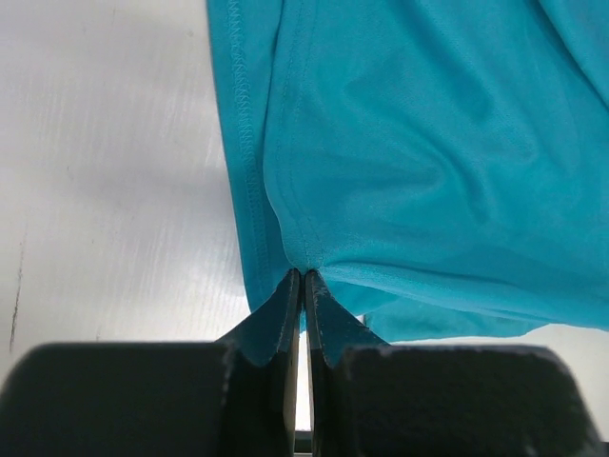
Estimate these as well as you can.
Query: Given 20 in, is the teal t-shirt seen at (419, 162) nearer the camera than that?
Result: yes
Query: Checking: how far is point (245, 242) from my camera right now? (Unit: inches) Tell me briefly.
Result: Point (245, 242) sits 8.0 in from the camera.
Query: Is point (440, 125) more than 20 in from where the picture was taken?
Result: no
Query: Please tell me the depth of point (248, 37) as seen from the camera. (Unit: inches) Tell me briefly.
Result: The camera is separated from point (248, 37) by 7.1 in.
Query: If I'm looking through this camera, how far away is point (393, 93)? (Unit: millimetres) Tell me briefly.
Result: Point (393, 93) has a depth from the camera of 200 mm.
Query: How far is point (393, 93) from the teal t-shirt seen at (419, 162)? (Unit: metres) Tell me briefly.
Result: distance from point (393, 93) to the teal t-shirt seen at (419, 162) is roughly 0.040 m
